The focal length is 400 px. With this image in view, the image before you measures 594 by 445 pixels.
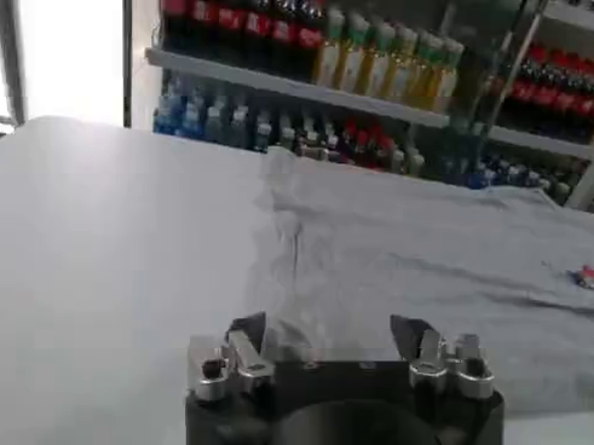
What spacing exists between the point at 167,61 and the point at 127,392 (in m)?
1.057

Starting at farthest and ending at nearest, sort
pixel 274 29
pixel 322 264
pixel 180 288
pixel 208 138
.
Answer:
1. pixel 208 138
2. pixel 274 29
3. pixel 322 264
4. pixel 180 288

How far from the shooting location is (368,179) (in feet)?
1.500

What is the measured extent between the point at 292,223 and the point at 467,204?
0.235 m

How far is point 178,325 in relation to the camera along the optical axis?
225mm

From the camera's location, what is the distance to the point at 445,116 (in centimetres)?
119.7

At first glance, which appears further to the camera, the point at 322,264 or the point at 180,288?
the point at 322,264

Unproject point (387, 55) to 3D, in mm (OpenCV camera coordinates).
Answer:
(256, -472, 1121)

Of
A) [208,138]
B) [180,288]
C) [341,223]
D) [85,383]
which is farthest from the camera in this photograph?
[208,138]

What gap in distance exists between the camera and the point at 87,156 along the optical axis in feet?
1.212

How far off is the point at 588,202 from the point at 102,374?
4.556 ft

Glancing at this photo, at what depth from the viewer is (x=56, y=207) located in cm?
29.4

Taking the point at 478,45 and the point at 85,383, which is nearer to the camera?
the point at 85,383

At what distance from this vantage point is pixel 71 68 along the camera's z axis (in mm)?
1661

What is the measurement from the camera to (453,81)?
45.83 inches

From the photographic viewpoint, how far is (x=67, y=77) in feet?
5.509

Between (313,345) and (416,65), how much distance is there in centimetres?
109.8

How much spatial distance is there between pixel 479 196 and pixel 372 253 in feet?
0.760

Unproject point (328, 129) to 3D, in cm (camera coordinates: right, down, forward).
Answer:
(10.2, -29.6, 128.2)

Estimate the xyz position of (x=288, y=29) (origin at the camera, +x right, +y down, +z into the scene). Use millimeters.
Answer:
(-22, -515, 1071)

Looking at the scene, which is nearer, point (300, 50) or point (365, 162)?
point (300, 50)

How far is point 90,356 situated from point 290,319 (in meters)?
0.110

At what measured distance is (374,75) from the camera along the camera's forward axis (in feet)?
3.751
